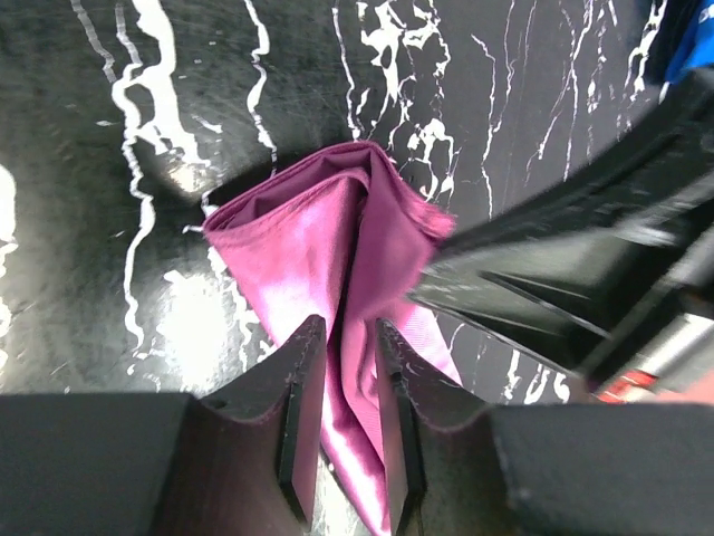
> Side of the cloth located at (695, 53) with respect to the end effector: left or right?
Right.
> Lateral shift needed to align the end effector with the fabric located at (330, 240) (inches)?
Left by 0.4 in.
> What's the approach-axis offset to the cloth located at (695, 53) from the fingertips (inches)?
8.9 in.
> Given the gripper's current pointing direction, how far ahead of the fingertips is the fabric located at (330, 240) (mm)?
46 mm.
